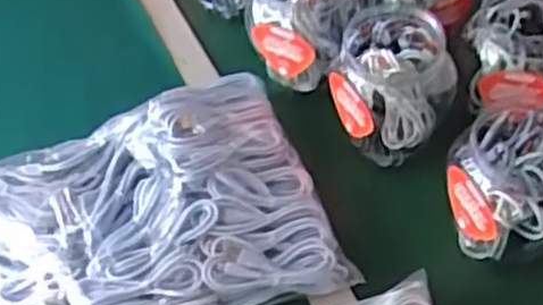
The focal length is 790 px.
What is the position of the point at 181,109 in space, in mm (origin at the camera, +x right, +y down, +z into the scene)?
(-91, -43, 792)

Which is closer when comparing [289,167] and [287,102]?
[289,167]

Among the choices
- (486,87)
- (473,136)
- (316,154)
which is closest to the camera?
(473,136)

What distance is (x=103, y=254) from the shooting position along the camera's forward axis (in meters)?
0.693

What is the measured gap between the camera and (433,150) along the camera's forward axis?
799 millimetres

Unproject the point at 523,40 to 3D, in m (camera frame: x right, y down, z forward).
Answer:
(0.235, -0.105, 0.731)

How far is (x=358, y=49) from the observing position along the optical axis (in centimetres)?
73.7

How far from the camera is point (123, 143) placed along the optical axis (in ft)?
2.588

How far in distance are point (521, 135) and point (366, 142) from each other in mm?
190

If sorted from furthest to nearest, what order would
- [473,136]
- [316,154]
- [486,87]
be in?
[316,154]
[486,87]
[473,136]

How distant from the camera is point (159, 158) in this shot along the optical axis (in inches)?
30.68

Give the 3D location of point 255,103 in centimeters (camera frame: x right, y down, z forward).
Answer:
(-1.7, -5.0, 80.8)

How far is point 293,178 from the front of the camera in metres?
0.753

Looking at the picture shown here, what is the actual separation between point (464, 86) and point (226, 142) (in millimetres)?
244

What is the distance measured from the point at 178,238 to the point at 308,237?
115 millimetres

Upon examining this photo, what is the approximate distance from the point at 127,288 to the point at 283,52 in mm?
284

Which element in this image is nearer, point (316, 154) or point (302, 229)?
point (302, 229)

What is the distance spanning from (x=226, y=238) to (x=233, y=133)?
0.123 metres

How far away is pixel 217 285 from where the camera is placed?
683 millimetres

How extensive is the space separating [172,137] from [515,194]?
0.322 meters

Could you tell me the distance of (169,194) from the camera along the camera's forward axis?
73.2cm

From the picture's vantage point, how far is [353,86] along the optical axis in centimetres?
72.5

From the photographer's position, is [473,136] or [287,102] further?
[287,102]
